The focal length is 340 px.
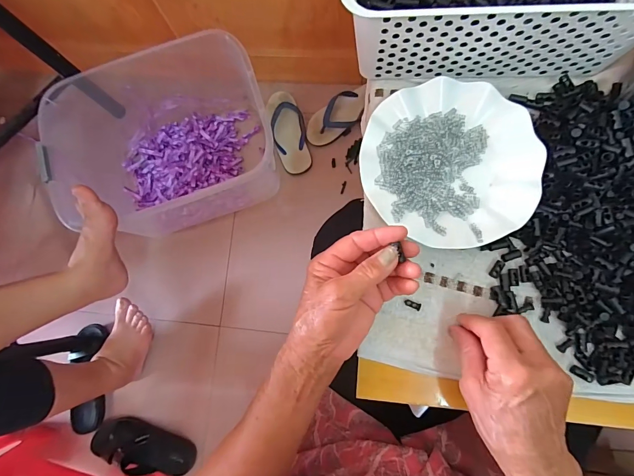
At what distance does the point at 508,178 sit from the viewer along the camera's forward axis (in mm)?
364

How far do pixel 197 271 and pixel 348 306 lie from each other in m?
0.711

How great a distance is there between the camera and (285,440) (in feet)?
0.989

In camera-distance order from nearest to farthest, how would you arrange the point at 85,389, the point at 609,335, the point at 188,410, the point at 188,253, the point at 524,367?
the point at 524,367
the point at 609,335
the point at 85,389
the point at 188,410
the point at 188,253

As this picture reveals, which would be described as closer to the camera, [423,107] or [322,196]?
[423,107]

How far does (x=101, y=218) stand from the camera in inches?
23.16

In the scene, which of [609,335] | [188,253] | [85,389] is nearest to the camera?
[609,335]

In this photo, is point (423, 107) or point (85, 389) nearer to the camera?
point (423, 107)

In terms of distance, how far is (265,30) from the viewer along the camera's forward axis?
779 mm

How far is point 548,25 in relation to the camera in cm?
30.4

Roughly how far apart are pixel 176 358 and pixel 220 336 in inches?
4.75

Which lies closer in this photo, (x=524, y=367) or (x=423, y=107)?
(x=524, y=367)

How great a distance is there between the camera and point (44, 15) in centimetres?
88.1

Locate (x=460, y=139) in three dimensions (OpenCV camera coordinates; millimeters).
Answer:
(157, -108, 374)

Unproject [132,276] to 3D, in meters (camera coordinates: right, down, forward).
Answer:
(-0.483, 0.101, 0.892)

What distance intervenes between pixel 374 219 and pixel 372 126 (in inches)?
4.00

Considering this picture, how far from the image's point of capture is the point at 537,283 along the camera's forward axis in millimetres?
351

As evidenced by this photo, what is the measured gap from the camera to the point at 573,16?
0.967 ft

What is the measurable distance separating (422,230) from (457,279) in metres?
0.066

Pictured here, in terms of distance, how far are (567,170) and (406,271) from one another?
8.20 inches

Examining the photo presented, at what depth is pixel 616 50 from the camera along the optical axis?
1.095 feet

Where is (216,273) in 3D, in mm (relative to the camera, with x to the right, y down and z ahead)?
(-263, 93, 896)

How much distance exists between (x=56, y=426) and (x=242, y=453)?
0.897m
